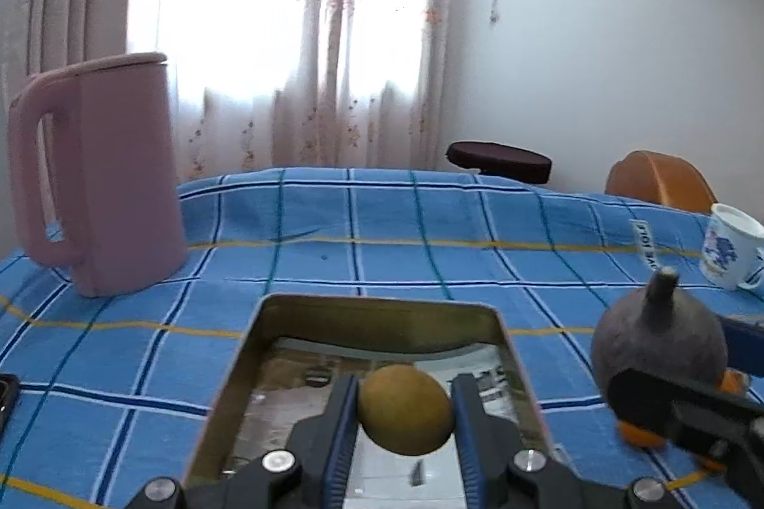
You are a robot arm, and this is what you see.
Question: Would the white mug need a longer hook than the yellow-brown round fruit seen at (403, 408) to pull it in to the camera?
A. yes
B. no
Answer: A

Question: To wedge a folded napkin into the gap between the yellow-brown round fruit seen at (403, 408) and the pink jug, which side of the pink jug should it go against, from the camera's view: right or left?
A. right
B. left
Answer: A

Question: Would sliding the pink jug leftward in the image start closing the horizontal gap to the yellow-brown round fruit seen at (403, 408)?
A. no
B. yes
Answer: A

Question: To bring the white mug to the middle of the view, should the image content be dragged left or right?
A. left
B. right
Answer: A

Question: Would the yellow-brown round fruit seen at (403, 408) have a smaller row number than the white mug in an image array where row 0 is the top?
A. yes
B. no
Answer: B

